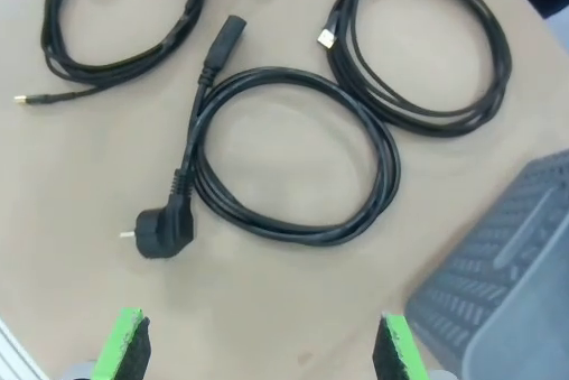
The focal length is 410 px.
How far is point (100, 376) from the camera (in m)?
0.094
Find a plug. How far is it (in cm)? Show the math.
Location: (165, 230)
Opposite edges: (141, 255), (190, 199)
Span in the image = sqrt((190 - 141)^2 + (255 - 199)^2) = 74 px
Physical span: about 5.4 cm
Depth = focal length * physical span / span in the image = 410 * 5.4 / 74 = 29.9 cm
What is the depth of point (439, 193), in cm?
31.1
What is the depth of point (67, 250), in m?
0.316
